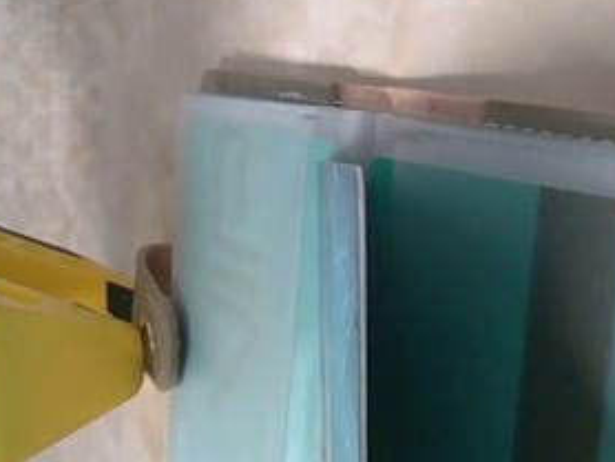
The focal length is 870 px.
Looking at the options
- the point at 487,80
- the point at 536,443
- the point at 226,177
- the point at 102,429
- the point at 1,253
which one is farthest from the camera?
the point at 102,429

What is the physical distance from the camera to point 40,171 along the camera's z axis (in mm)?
360

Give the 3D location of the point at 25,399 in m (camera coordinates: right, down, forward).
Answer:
(-0.055, 0.033, 0.173)

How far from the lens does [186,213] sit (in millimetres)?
184

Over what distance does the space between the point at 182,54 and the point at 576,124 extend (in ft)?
0.437

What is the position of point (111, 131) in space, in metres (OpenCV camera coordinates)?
(-0.059, -0.030, 0.271)

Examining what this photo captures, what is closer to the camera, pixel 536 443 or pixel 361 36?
pixel 536 443

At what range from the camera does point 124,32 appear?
25.6cm

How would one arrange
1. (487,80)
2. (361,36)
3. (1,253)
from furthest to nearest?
1. (1,253)
2. (361,36)
3. (487,80)

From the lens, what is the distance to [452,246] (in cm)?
10.6

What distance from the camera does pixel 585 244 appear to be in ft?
0.286

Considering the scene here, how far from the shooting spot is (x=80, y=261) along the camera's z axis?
0.238 meters

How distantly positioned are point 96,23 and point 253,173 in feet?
0.488

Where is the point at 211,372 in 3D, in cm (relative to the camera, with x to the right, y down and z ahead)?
(-1.9, 2.8, 17.3)

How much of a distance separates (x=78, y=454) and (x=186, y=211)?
173 millimetres

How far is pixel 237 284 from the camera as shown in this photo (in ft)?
0.531

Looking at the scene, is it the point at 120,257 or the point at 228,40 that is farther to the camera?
the point at 120,257

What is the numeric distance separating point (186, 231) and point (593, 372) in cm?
11.1

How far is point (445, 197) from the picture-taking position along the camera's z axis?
0.350 ft

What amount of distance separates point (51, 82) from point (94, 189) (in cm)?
7.0

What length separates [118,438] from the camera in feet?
0.910

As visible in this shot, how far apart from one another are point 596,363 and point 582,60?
1.44 inches
